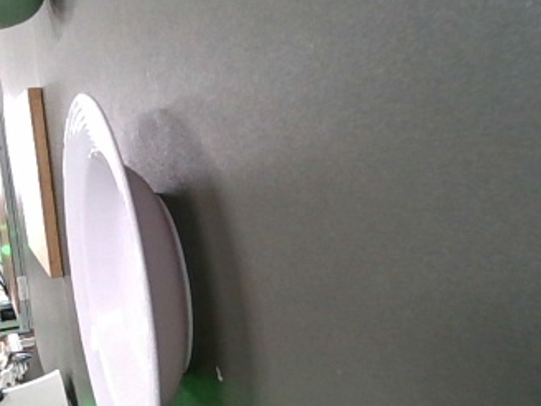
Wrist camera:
[request] Which is nearest the camera out of the pale lavender-white plate located at <127, 306> and point <492, 319>?
[reply] point <492, 319>
[request] Estimate the camera's range to point <281, 170>. Give it in millimetres.
[reply] 212
[request] ok so point <428, 370> and point <320, 218>, which one is further away from the camera in this shot
[reply] point <320, 218>
[request] What's the camera depth reading for point <134, 281> in millimetres?
[reply] 377
[request] Which lies at the greater depth: point <411, 114> or point <160, 94>?
[reply] point <160, 94>
